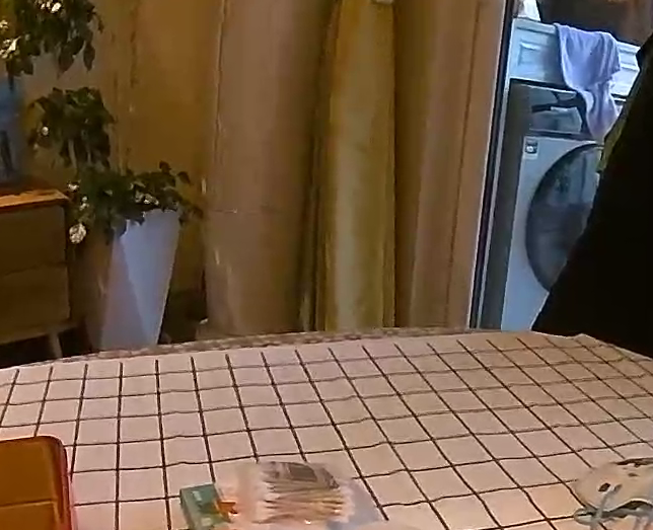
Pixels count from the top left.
1. If I'm looking through this camera, how far away is the spot at (383, 451), in m? No need to be exact. Digits only.
0.6
2. Guess how far the spot at (628, 28) is from the lens. (in m) No need to be exact. Digits only.
2.3
3. The spot at (445, 218) nearer to the lens than the spot at (566, 310)? (yes/no)
no
4. what is distance between the spot at (383, 451) and the spot at (628, 28)
(in m) No need to be exact. Digits only.
2.2
5. distance from camera to the spot at (362, 303), in m? No need to be exact. Digits only.
1.9
6. What's the 3D distance the spot at (566, 310) to the spot at (445, 218), in m? No need to be exact. Digits only.
0.9
7. i need the depth for the spot at (615, 338)
(in m) No need to be exact. Digits only.
0.9
